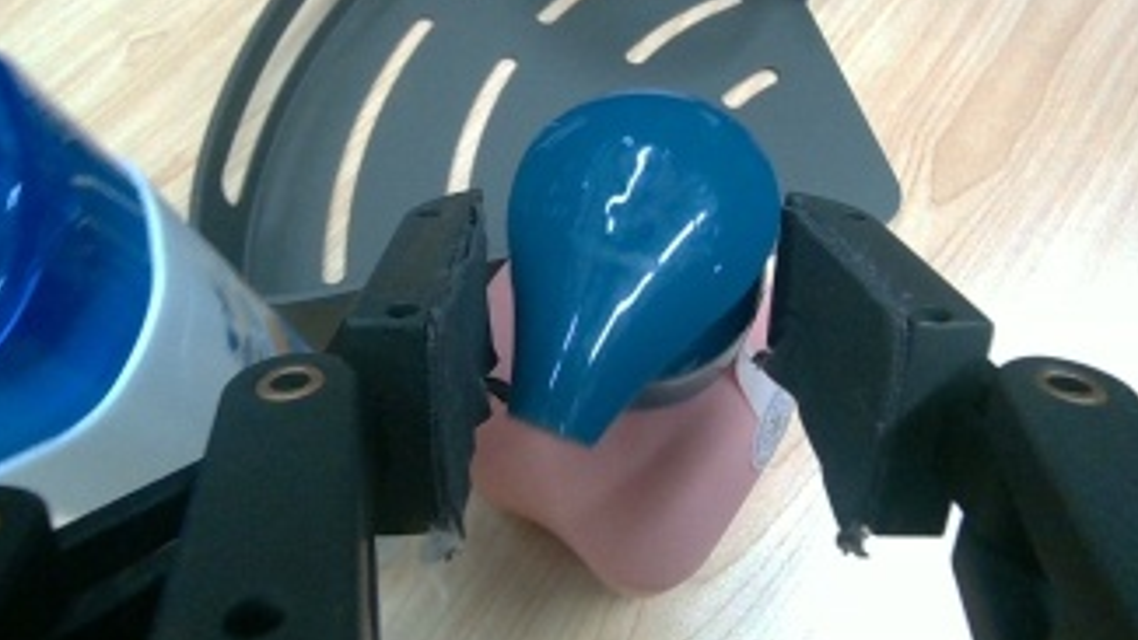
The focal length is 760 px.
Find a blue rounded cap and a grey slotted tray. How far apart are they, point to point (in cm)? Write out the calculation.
Blue rounded cap: at (642, 208), depth ≈ 9.7 cm
Grey slotted tray: at (432, 75), depth ≈ 29.0 cm
Difference across the image ≈ 8.3 cm
Depth difference = 29.0 − 9.7 = 19.3 cm
Total distance = √(difference across the image² + depth difference²) = √(8.3² + 19.3²) = 21.0 cm
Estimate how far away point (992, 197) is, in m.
0.258
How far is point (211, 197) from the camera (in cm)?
23.2
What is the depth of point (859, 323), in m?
0.086
